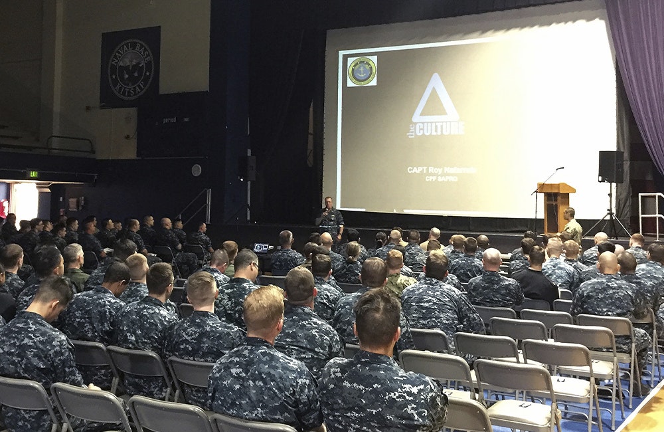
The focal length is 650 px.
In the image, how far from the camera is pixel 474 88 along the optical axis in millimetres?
12609

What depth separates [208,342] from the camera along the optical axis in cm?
391

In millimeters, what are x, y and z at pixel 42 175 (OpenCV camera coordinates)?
(-7177, -1014, 16156)

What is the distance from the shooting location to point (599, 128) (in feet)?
37.5

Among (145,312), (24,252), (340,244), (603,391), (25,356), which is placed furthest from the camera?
(340,244)

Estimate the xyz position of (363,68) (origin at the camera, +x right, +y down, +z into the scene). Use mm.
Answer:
(684, -3204, 14117)

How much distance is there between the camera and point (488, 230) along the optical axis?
41.0 feet

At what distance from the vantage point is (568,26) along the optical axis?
1169 cm

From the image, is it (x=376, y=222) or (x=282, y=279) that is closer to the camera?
(x=282, y=279)

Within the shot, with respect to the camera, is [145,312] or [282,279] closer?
[145,312]

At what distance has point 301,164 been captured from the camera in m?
15.4

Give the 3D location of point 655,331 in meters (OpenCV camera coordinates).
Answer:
(2.96, 1.05, 5.95)

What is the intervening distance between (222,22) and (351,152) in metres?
4.66

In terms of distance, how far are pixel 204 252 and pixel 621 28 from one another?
822 centimetres

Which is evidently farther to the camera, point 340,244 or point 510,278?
point 340,244

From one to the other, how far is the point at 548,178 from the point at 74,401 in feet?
32.5

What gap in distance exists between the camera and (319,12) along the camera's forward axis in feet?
46.6

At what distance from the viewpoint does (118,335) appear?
4312mm

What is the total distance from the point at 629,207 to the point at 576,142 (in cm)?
144

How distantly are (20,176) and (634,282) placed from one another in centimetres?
1401

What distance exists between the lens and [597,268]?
6.53m

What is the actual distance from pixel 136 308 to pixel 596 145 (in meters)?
9.45

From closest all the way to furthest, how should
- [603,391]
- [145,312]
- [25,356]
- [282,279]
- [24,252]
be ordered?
[25,356], [145,312], [603,391], [282,279], [24,252]
